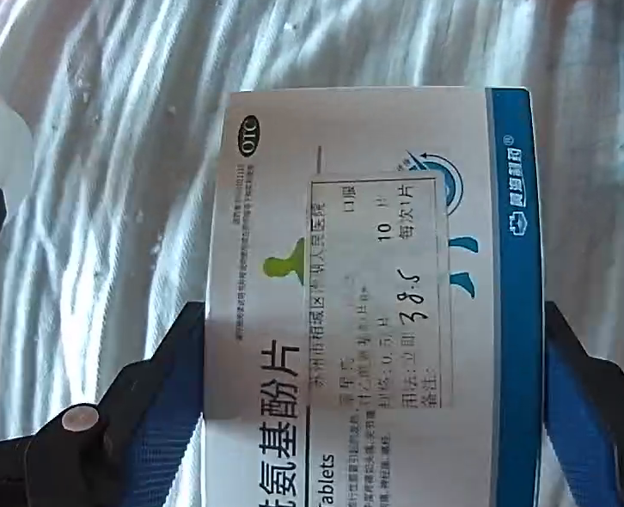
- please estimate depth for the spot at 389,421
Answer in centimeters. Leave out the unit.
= 10.0
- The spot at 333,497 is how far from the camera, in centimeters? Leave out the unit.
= 9.9
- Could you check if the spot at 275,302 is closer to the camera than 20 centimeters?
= yep
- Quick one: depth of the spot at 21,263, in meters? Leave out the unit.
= 0.157
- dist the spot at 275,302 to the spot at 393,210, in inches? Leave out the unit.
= 1.2
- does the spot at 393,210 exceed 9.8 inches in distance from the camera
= nope
